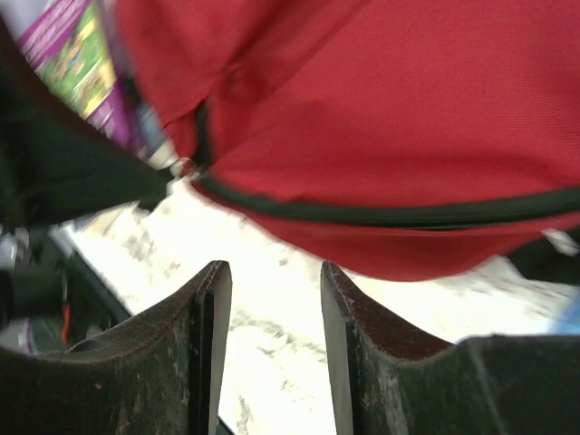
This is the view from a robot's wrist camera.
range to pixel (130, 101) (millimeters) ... 346
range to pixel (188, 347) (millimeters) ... 86
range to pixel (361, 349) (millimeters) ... 69
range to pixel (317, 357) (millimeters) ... 285
